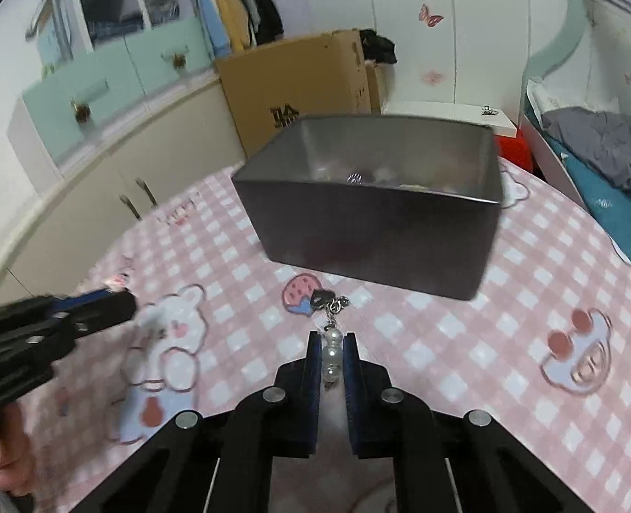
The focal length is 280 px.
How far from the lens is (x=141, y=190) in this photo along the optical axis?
0.66 m

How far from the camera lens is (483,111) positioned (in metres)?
1.09

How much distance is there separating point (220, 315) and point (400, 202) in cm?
12.8

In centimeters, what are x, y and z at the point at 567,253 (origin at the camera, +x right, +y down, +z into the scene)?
(17.6, -0.5, 14.0)

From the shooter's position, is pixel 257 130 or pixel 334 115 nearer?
pixel 334 115

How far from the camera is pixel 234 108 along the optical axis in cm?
89.7

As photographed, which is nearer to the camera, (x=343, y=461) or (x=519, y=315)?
(x=343, y=461)

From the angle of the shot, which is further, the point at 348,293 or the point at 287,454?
the point at 348,293

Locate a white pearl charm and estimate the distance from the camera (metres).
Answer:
(332, 353), 0.131 metres

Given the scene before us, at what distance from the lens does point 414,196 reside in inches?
4.33

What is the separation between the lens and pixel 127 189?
2.023 feet

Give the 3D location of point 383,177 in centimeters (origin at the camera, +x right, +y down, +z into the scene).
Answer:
(5.3, -6.3, 21.4)

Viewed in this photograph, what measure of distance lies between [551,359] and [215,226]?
0.27 metres

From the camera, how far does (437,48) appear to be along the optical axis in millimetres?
1026

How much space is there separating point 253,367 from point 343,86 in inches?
33.08

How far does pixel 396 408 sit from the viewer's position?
70mm

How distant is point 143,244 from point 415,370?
271 mm

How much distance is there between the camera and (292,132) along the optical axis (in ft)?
0.64
